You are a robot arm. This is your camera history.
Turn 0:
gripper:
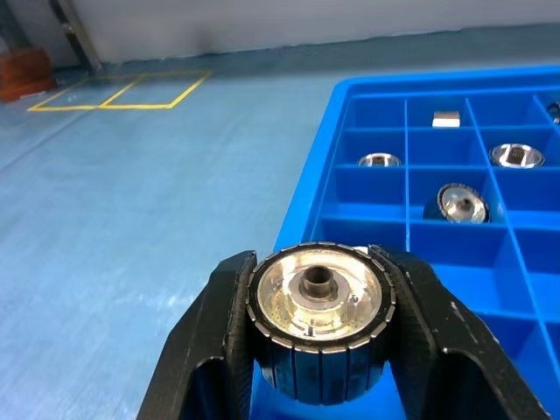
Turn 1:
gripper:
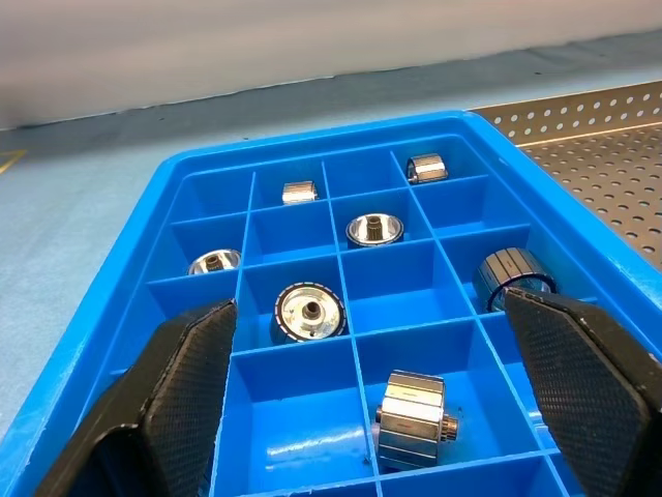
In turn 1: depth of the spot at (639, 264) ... 6.1 in.
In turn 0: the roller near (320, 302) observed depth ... 3.1 in.
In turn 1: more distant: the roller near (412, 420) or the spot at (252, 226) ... The spot at (252, 226).
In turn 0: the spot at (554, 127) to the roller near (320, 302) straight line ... 10.0 in.
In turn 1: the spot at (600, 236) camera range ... 6.8 in.
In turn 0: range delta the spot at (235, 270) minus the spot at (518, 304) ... -2.8 in.
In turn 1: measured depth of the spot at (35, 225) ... 16.5 in.
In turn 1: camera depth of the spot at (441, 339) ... 7.1 in.
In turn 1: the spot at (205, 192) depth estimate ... 12.0 in.
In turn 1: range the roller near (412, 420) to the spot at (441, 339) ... 1.7 in.
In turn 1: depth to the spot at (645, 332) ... 5.7 in.
